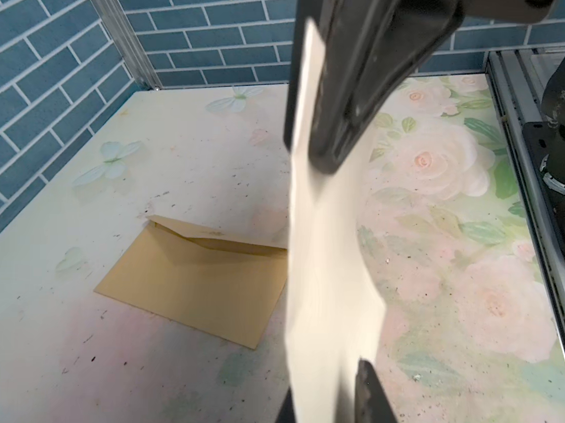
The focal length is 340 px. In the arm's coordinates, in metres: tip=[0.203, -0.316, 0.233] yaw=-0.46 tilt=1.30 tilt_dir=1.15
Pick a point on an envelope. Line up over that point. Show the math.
Envelope: at (206, 278)
Spot straight below the gripper: (328, 377)
Gap right in the image ≈ -0.174 m
Gap up in the image ≈ 0.186 m
Image right, in the arm's axes = (cos(yaw), sin(yaw)) = (cos(-0.46), sin(-0.46)) = (0.896, -0.444)
Image up, in the arm's axes = (-sin(yaw), cos(yaw)) = (0.444, 0.896)
Move = gap right × image right + gap up × image up = -0.174 × (0.896, -0.444) + 0.186 × (0.444, 0.896) = (-0.073, 0.244) m
Goal = tip + move = (0.203, -0.316) + (-0.073, 0.244) = (0.130, -0.072) m
Length of the move = √((-0.073)² + 0.244²) = 0.255 m
Lined up already (within 0.02 m)? 0.255 ≥ 0.02, so no
